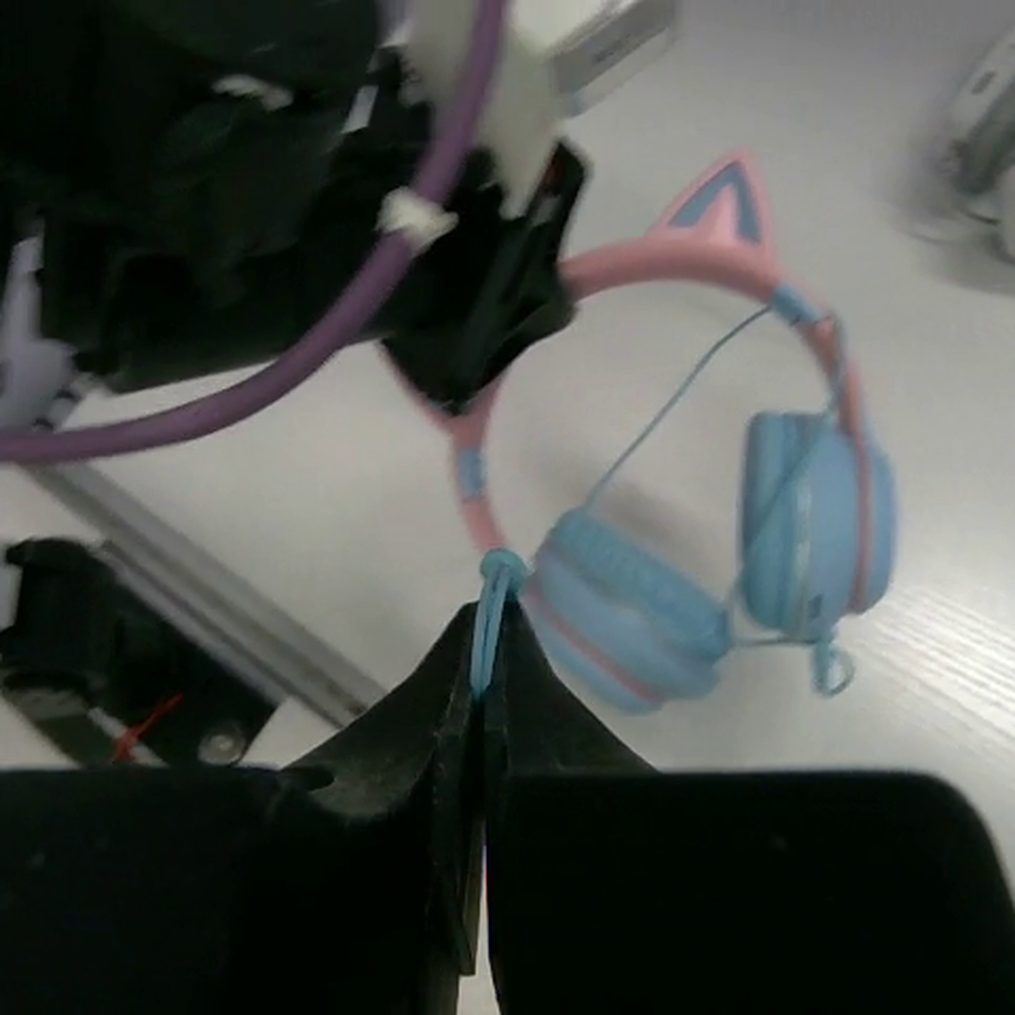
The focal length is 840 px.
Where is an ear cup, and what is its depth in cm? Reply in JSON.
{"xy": [802, 538], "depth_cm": 31.1}
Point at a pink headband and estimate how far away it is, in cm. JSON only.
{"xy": [703, 248], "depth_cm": 33.4}
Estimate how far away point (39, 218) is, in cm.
18.4
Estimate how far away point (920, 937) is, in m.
0.03
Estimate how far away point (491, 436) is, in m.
0.56
